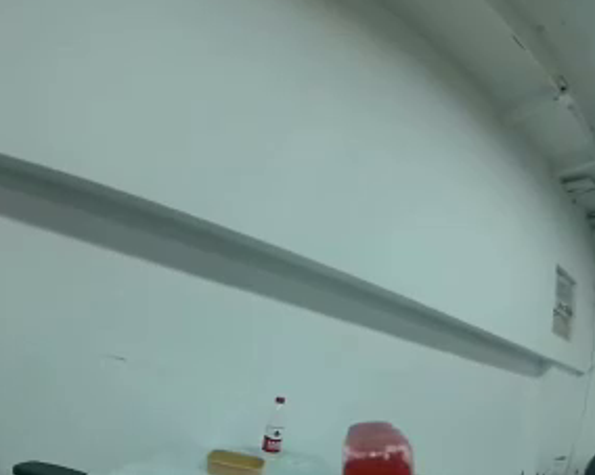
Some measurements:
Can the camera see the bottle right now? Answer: yes
